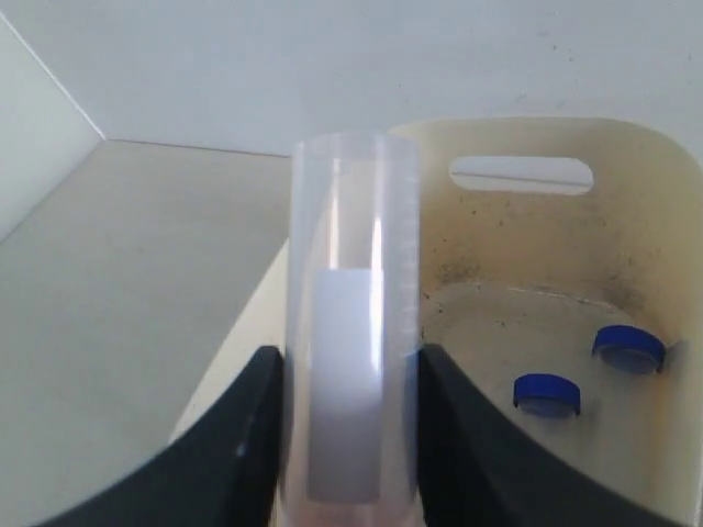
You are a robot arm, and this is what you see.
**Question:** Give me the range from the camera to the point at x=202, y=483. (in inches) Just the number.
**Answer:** 2.6

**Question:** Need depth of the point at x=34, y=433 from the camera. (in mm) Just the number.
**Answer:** 460

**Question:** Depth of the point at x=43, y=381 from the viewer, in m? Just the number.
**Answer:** 0.499

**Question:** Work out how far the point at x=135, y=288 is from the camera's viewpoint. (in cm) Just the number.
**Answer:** 53.4

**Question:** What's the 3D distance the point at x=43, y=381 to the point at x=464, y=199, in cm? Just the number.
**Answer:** 41.4

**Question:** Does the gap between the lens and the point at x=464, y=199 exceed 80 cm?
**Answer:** No

